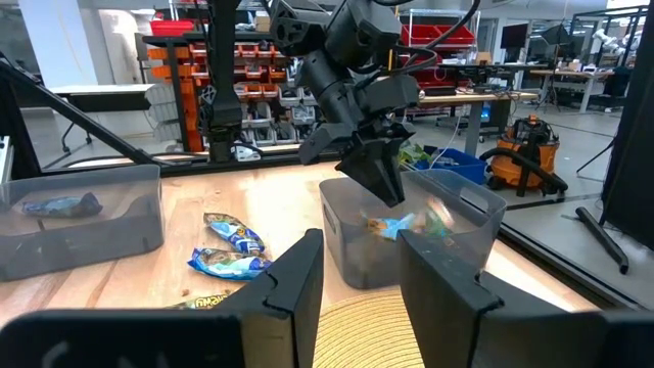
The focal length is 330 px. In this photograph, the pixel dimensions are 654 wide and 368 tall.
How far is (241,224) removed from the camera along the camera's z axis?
0.448 meters

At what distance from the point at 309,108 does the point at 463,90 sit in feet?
4.752

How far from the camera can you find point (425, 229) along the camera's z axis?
1.441ft

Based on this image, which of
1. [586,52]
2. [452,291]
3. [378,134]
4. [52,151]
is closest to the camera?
[452,291]

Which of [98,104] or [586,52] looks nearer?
[98,104]

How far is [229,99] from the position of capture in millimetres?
669

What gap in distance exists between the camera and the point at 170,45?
2.291 metres

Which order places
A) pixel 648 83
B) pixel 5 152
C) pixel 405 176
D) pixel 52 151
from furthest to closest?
pixel 52 151, pixel 648 83, pixel 5 152, pixel 405 176

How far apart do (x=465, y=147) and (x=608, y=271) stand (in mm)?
1716

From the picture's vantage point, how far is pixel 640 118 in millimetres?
1949

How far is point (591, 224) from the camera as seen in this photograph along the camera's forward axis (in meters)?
2.107

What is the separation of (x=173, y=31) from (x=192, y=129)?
0.691 metres

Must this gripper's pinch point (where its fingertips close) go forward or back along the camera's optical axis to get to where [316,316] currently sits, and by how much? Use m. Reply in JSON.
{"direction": "back", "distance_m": 0.024}

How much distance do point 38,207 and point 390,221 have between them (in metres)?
0.508

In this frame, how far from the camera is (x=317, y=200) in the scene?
575 millimetres

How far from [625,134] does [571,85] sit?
3.646 m

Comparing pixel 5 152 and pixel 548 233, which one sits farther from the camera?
pixel 548 233

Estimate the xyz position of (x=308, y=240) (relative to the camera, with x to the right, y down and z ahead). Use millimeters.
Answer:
(-6, 16, 93)

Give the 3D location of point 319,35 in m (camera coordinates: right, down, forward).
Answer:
(-0.011, -0.178, 0.388)

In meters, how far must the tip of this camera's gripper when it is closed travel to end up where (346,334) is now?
0.224

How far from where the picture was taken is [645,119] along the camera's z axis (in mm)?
1904

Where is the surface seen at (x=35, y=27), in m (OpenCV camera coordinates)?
(-3.612, -1.950, 4.014)

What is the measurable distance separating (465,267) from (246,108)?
231.4 centimetres

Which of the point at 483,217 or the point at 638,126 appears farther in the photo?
the point at 638,126

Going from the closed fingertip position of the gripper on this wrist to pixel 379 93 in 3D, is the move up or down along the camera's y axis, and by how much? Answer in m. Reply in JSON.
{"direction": "up", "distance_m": 0.120}

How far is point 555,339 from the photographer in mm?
42

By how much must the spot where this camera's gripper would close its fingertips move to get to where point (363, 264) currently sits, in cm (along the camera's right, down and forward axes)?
(2.6, 6.4, 23.5)
